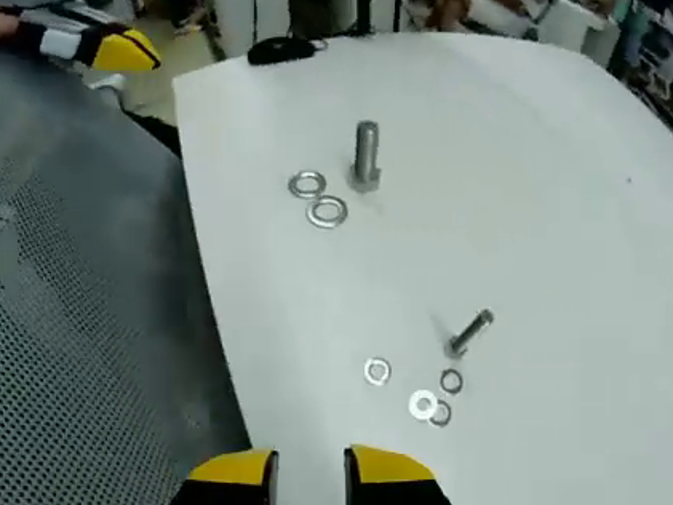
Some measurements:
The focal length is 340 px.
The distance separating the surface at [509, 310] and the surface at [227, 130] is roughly 36 centimetres.
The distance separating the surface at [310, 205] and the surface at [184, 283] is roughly 14 centimetres.
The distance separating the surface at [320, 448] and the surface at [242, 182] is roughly 26 centimetres.
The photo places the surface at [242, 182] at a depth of 33 centimetres.
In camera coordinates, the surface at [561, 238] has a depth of 30 centimetres.
